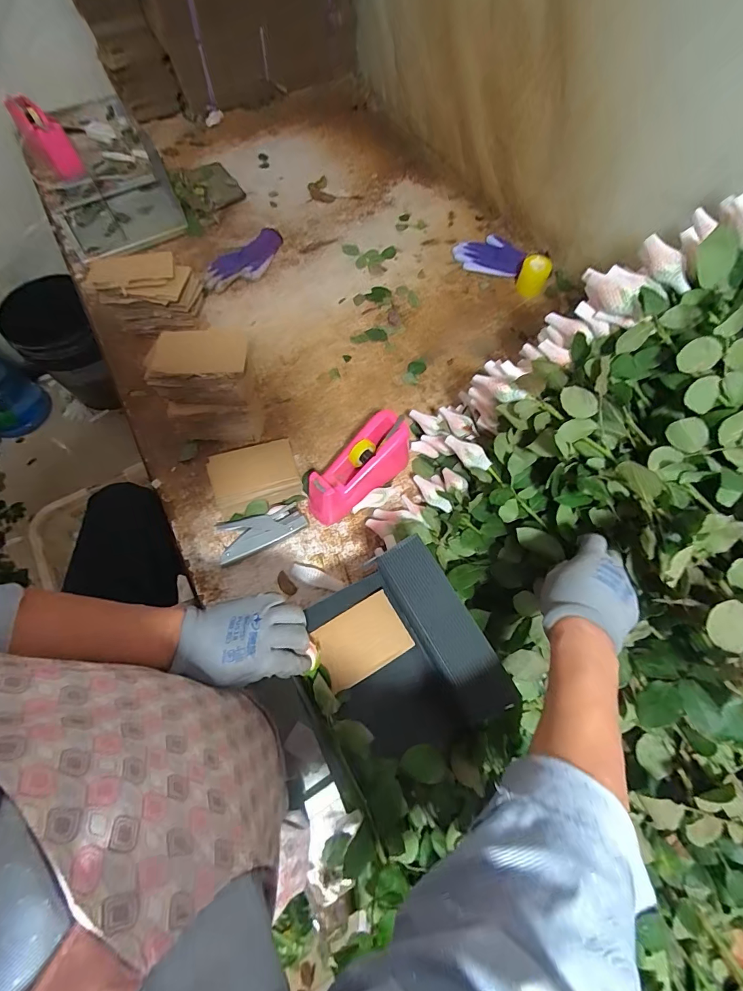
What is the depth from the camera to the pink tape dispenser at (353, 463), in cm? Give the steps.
Opposite edges: (310, 512), (408, 425)
Actual size across the view ≈ 22.1 cm
Size in the image = √((408 - 310)² + (512 - 425)²) = 131 px
Focal length ≈ 400 px
Depth = focal length · actual size / size in the image = 400 · 22.1 / 131 = 67.5 cm
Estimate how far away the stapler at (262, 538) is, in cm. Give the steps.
Opposite edges: (220, 556), (308, 521)
Actual size across the view ≈ 15.9 cm
Size in the image = √((308 - 220)² + (556 - 521)²) = 95 px
Depth = focal length · actual size / size in the image = 400 · 15.9 / 95 = 66.9 cm
